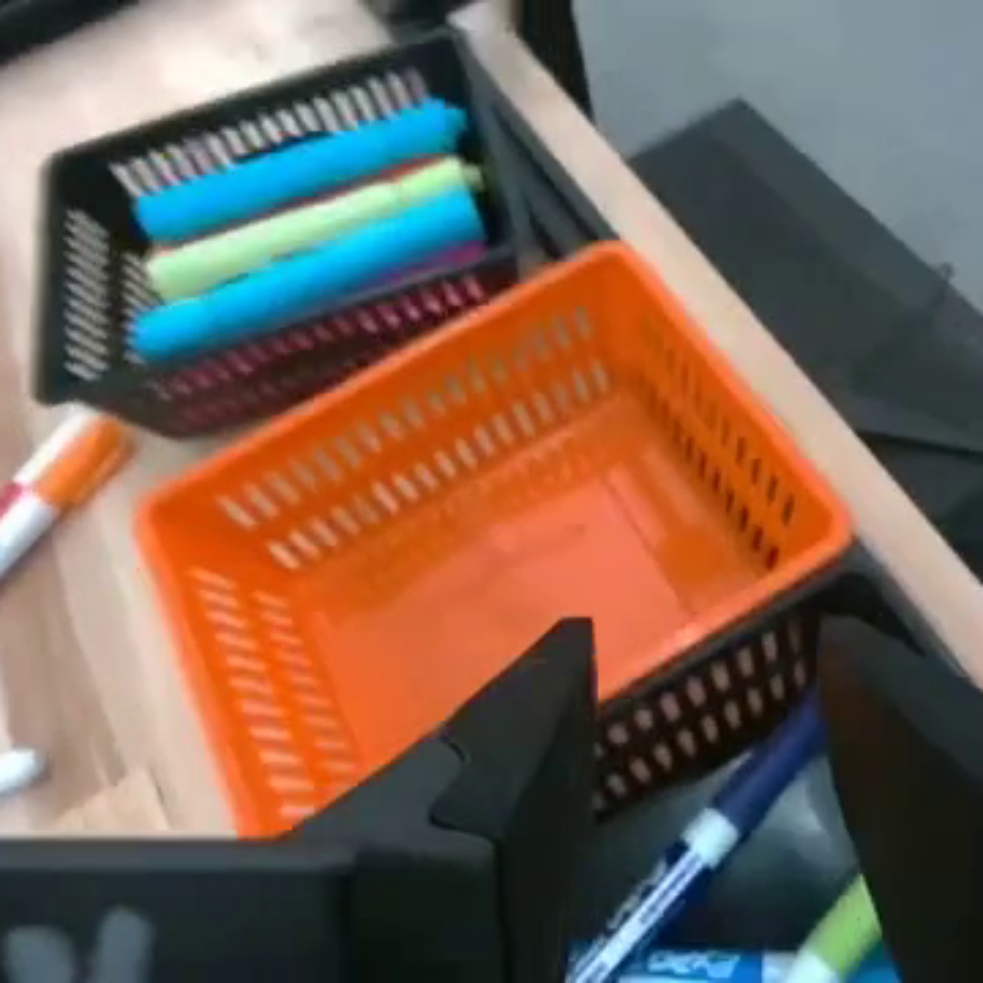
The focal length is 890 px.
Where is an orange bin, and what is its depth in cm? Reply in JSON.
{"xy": [550, 473], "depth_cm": 28.1}
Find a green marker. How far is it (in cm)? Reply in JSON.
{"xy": [192, 268], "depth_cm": 30.9}
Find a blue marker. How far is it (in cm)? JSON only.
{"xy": [719, 828], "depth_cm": 21.4}
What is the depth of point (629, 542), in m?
0.267
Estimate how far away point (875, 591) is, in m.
0.200
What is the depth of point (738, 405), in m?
0.225
